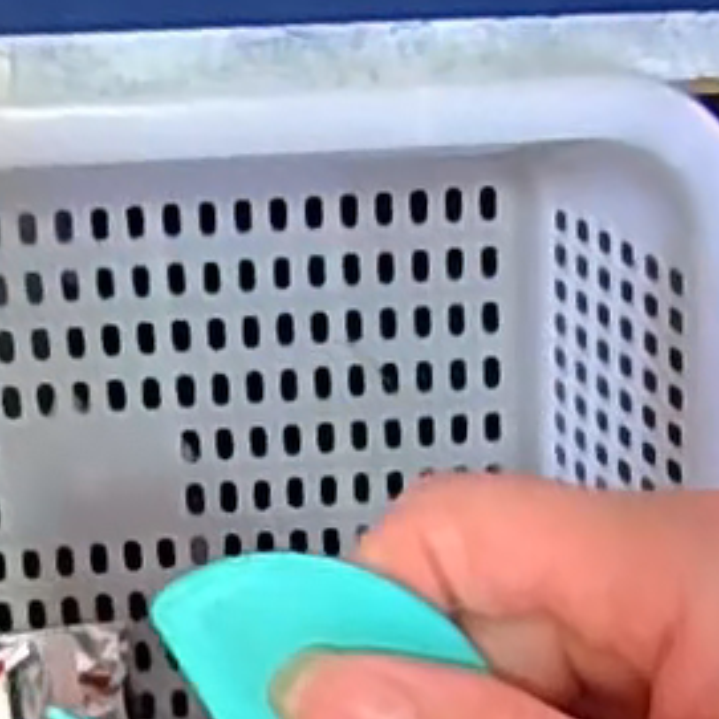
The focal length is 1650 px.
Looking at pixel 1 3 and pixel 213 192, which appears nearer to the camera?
pixel 1 3

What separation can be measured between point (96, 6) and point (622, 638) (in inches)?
8.49

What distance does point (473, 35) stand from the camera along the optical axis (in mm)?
382

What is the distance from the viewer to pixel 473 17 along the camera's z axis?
0.385 m

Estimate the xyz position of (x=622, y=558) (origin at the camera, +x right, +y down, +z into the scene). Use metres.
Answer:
(0.037, 0.028, 0.233)

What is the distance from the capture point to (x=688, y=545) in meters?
0.230

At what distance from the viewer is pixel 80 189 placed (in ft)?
1.569

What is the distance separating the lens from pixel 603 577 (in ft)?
0.766

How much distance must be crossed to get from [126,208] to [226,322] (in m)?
0.045

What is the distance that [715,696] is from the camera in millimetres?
225

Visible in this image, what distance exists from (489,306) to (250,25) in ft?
0.474

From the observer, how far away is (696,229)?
39.4cm

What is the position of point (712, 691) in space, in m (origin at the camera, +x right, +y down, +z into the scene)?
(0.049, 0.046, 0.225)

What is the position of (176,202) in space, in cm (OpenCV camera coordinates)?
(-5.3, -4.5, 48.2)

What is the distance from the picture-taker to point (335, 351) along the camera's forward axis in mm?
499

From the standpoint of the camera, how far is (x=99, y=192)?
0.479 meters

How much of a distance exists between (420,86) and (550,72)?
3.1cm

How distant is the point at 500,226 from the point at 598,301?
0.154ft
